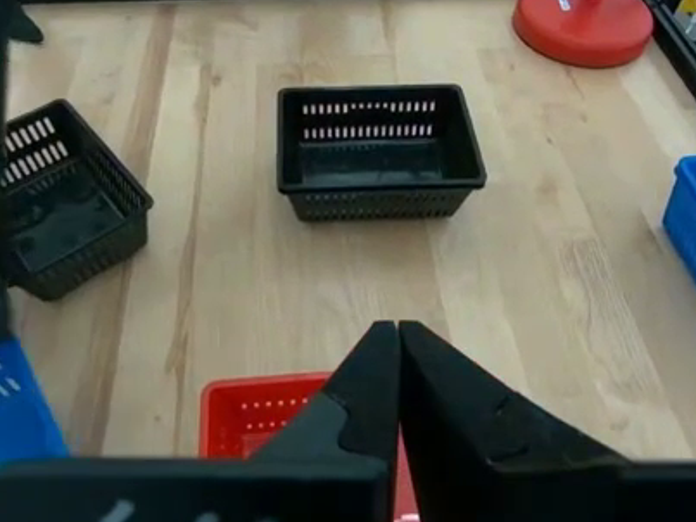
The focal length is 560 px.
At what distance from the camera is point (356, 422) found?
0.214 feet

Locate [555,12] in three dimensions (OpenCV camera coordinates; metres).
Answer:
(0.221, -0.264, 0.594)

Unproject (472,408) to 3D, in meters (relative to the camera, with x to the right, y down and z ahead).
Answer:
(0.015, 0.018, 0.070)

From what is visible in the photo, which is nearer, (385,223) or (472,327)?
(472,327)

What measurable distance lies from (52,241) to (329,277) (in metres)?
0.219

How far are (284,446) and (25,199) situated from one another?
0.480 metres

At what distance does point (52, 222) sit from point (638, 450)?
1.502ft

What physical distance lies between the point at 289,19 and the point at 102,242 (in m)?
0.352

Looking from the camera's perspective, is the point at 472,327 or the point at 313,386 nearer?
the point at 313,386

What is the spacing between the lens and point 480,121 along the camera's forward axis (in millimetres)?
532

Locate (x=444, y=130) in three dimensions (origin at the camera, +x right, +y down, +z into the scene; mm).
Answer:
(82, -111, 479)

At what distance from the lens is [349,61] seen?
57.6cm

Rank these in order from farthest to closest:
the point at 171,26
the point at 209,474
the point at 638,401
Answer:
the point at 171,26, the point at 638,401, the point at 209,474

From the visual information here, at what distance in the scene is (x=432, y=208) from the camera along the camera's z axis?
0.441 meters

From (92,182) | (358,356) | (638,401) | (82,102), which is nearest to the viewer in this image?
(358,356)

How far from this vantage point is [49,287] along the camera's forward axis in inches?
15.15

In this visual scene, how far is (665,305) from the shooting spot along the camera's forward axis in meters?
0.424

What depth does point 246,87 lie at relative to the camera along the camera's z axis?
0.547 meters

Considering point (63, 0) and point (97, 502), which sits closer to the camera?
point (97, 502)

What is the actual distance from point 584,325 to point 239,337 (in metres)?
0.250

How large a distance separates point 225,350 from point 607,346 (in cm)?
27.0

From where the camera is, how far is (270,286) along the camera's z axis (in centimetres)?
42.1

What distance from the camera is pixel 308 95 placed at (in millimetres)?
459
